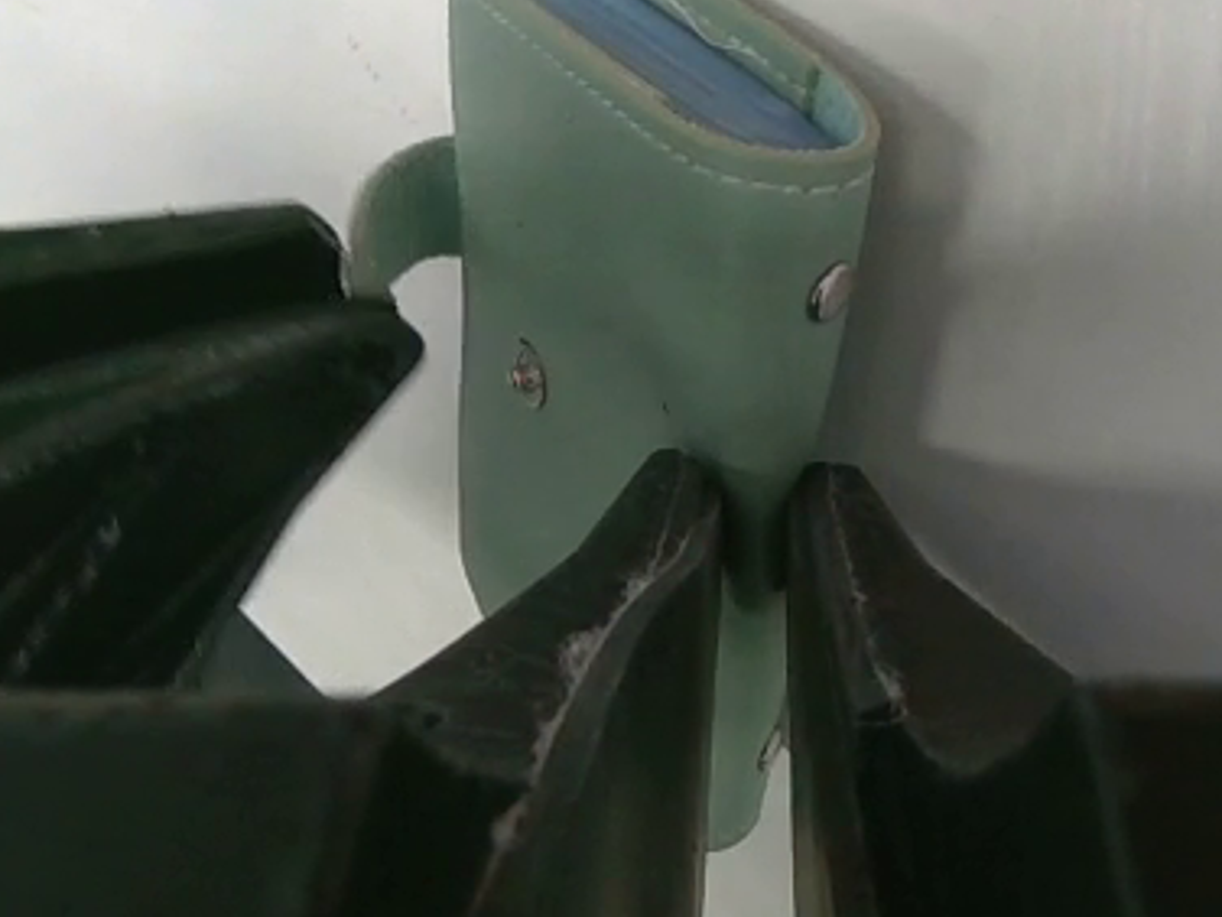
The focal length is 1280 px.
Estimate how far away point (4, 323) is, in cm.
15.9
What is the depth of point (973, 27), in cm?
12.8
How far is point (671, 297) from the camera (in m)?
0.138
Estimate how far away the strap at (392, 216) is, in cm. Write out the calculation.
Real size ≈ 1.5 cm
Edges: (352, 216), (459, 216)
Size in the image = 459 − 352 = 107 px
Depth = focal length × real size / size in the image = 1280 × 1.5 / 107 = 17.9 cm
